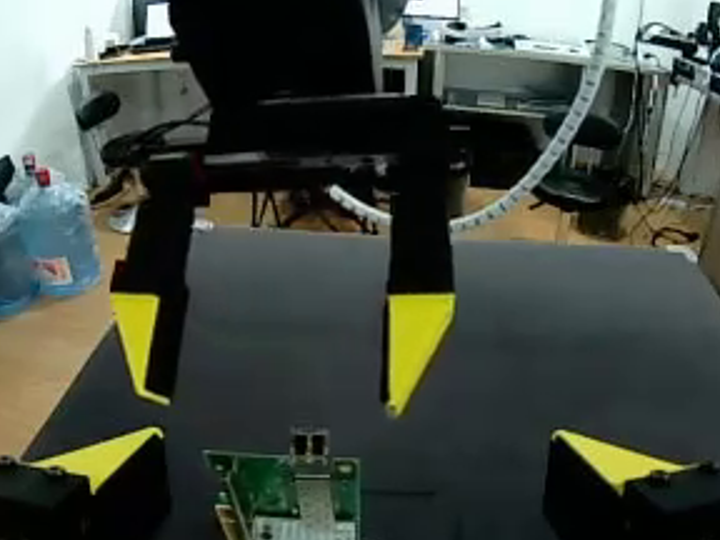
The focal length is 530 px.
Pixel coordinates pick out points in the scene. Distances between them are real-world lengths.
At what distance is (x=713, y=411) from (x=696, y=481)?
0.427 metres

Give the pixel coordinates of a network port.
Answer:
[311,456]

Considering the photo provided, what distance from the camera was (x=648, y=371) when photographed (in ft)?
1.452

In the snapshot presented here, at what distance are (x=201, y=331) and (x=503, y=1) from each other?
2.595 m

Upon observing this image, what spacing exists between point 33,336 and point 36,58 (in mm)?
1376

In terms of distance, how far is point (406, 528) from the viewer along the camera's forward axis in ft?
1.077

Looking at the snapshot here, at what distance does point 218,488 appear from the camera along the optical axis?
35.2 cm

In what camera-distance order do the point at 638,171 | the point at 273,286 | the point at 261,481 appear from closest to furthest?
the point at 261,481 → the point at 273,286 → the point at 638,171

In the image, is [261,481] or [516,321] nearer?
[261,481]

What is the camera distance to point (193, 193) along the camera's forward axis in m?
0.195

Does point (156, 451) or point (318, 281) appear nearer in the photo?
point (156, 451)

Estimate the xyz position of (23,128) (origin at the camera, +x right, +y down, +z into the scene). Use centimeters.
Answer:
(-158.7, -65.0, 205.0)

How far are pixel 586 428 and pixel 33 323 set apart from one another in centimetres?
187.6

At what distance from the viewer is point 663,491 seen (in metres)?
0.070

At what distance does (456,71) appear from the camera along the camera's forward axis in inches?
101.10

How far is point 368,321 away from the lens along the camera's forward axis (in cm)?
52.4

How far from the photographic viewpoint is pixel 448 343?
0.492 meters

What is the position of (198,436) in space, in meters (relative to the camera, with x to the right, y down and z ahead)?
(-0.129, 0.135, 0.395)
